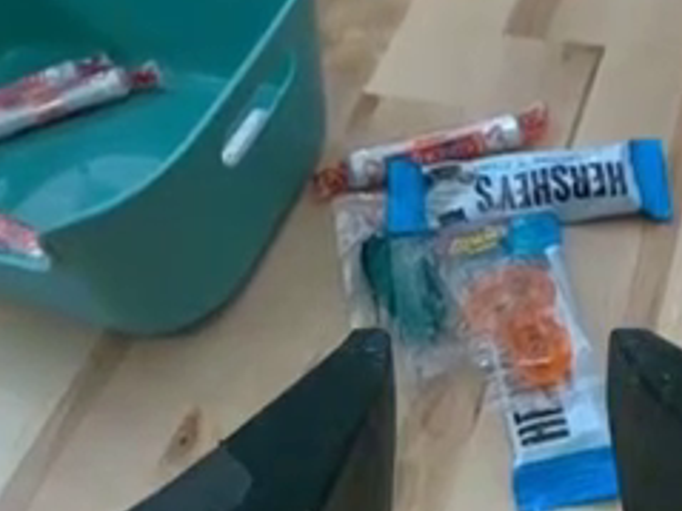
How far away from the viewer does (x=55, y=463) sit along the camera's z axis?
0.293 metres

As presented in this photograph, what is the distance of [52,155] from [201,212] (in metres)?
0.129

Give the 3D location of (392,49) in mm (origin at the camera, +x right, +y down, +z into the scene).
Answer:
(22, -85, 379)

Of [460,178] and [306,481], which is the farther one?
[460,178]

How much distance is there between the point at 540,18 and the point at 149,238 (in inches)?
7.78

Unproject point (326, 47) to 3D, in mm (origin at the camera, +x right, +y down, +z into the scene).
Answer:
(-5, -88, 388)

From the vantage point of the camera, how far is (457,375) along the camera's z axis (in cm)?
28.0

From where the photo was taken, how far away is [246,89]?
26.8cm

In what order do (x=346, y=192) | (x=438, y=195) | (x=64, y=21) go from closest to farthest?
(x=438, y=195) < (x=346, y=192) < (x=64, y=21)

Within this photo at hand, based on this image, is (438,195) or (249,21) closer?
(438,195)

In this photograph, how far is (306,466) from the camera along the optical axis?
0.239 ft

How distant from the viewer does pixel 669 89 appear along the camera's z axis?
33.2 centimetres

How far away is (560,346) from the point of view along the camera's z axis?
0.262 metres

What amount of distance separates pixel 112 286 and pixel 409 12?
0.616ft

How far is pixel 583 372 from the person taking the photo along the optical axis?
0.260m

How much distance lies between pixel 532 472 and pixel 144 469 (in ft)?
0.379

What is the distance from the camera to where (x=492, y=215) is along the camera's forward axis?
0.981ft

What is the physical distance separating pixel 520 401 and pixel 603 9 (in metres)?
0.187

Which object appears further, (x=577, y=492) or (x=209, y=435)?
(x=209, y=435)

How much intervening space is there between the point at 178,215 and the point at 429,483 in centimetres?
10.3

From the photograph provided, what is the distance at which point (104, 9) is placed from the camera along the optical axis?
383mm

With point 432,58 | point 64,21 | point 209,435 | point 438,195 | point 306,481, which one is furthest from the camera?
point 64,21

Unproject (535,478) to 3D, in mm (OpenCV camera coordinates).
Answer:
(53, 60, 250)
